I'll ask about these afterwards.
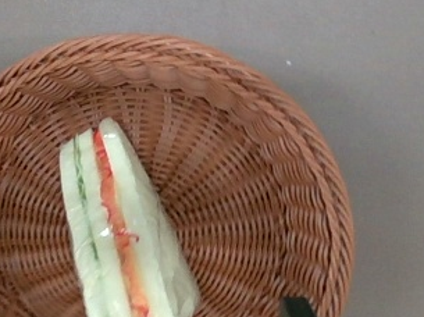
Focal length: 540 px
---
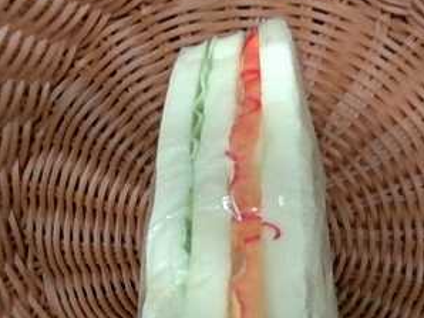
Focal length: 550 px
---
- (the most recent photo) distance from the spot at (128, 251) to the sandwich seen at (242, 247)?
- 10.9cm
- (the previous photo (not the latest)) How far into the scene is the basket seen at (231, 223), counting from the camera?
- 40.0cm
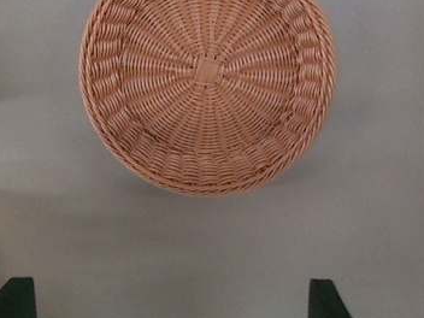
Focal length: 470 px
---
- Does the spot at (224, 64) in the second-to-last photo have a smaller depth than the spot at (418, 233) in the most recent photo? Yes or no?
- yes
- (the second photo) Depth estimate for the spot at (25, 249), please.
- 27.2cm
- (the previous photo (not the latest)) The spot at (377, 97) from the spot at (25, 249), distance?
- 17.6cm
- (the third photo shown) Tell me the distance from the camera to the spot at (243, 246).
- 65.2cm
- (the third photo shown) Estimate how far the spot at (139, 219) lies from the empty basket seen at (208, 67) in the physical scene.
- 23.0cm
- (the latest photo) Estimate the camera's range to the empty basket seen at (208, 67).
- 56.6cm
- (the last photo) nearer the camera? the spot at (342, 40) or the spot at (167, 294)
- the spot at (342, 40)
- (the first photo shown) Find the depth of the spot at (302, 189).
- 37.4cm
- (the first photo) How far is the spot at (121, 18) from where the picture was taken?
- 36.9cm
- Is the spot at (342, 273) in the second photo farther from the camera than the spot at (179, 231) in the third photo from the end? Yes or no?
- no
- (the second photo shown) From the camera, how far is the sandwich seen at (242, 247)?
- 16.0cm
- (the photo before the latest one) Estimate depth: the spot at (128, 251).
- 25.7cm
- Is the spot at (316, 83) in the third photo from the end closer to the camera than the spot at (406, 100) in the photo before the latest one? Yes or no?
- no
